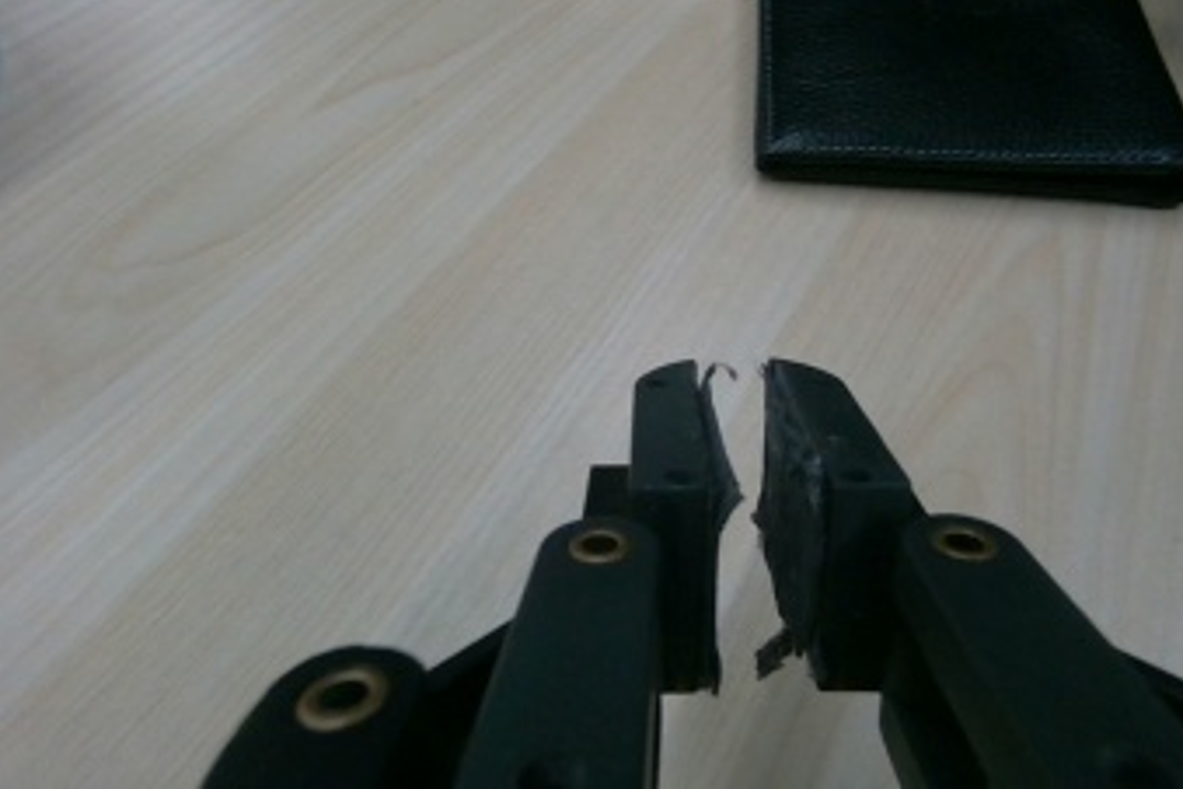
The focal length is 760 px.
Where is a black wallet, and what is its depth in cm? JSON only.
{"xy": [964, 68], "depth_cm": 21.4}
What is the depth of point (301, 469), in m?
0.155
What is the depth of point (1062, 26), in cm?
22.5
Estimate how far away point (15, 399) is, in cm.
16.4
